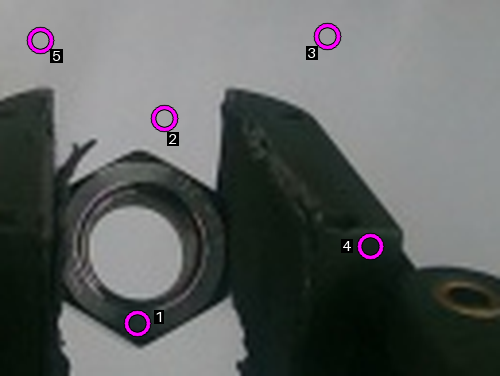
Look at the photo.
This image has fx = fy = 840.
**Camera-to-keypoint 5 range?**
From the viewpoint of this photo, keypoint 5 is 24.3 centimetres away.

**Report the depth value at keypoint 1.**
The camera depth at keypoint 1 is 8.8 centimetres.

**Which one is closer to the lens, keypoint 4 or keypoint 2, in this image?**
Out of keypoint 4 and keypoint 2, closest to the camera is keypoint 4.

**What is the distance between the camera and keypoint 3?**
The distance between the lens and keypoint 3 is 26.6 centimetres.

